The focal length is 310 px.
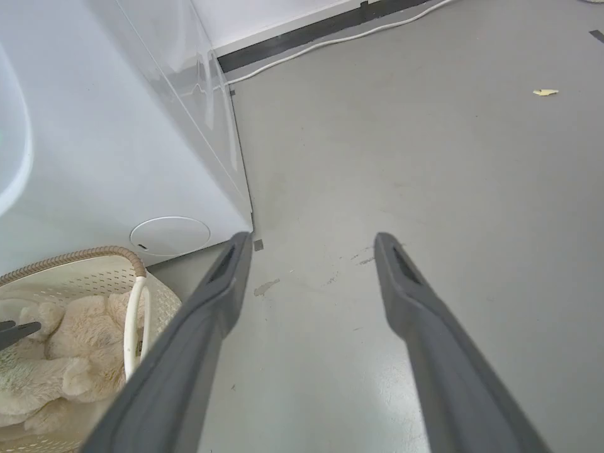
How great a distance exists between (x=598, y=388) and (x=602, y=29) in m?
0.75

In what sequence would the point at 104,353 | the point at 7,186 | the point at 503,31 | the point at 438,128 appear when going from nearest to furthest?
1. the point at 7,186
2. the point at 104,353
3. the point at 438,128
4. the point at 503,31

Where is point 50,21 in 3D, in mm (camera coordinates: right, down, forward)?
(-195, -159, 245)

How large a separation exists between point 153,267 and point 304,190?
0.32 meters

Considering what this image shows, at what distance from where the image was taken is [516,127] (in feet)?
1.91

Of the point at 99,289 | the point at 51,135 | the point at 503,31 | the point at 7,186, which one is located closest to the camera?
the point at 51,135

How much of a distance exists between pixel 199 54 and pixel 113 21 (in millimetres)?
371

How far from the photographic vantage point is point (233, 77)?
2.778 feet

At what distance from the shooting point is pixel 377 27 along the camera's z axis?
0.78 metres

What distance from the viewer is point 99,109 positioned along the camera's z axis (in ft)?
1.01

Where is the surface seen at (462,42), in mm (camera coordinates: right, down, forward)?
(361, -415, 717)

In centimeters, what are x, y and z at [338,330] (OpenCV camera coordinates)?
(5.6, 16.0, 46.9)

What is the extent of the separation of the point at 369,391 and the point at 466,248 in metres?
0.27

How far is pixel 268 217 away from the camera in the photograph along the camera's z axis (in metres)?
0.60

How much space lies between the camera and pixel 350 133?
656 mm

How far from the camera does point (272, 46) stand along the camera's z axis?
815 mm

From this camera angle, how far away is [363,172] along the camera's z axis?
0.60 meters

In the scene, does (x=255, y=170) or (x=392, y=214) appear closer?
(x=392, y=214)

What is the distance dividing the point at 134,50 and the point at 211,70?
410 millimetres

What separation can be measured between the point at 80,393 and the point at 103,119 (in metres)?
0.34

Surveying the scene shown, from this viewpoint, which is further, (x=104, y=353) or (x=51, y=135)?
(x=104, y=353)

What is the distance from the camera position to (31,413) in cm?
37.5

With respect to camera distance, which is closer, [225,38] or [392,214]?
[392,214]
